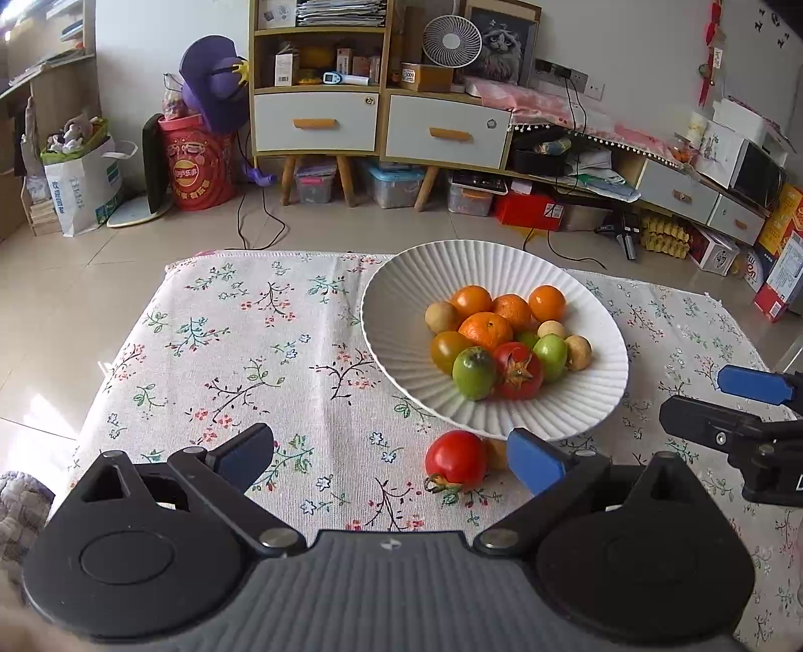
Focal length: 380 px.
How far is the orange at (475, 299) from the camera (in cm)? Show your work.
True size ≈ 3.0 cm
Opposite edges: (454, 305), (490, 295)
Apparent size = √((490 - 454)² + (305 - 295)²) = 37 px
Distance from the camera = focal length · true size / apparent size = 380 · 3.0 / 37 = 30.8 cm
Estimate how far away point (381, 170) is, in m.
1.115
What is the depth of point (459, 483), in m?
0.199
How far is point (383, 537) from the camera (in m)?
0.062
